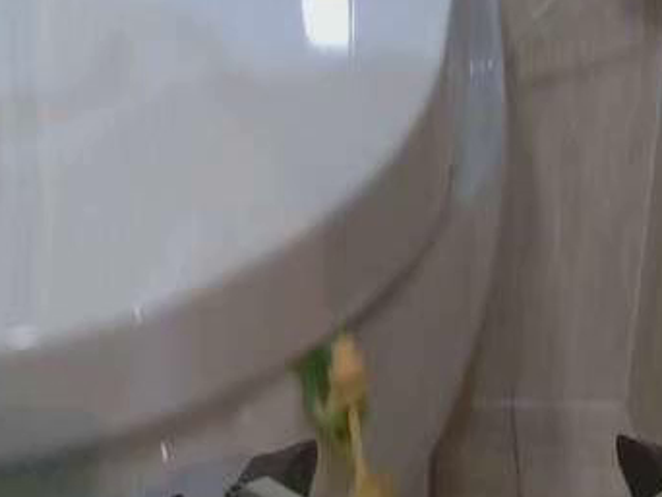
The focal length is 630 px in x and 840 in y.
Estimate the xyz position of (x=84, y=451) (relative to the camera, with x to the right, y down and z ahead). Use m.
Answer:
(-0.092, 0.059, 0.260)

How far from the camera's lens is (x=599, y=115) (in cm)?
74.0

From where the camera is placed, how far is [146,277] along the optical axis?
0.867 feet

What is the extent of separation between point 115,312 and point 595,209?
0.668 m

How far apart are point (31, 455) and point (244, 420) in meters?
0.078

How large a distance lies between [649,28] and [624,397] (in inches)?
14.71

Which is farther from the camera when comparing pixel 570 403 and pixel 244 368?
pixel 570 403

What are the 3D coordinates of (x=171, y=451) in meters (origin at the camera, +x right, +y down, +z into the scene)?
(-0.062, 0.062, 0.268)

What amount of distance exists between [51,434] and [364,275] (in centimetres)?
13.9

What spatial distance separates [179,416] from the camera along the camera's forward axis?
26.4 cm

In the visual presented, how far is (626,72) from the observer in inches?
28.45

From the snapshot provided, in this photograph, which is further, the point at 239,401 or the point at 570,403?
the point at 570,403

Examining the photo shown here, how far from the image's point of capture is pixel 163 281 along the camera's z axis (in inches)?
10.22

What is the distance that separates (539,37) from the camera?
0.739 m

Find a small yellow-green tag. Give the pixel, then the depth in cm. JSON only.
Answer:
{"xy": [339, 395], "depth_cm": 29.4}

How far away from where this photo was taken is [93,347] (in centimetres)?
25.0

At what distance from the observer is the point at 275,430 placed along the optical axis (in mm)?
286
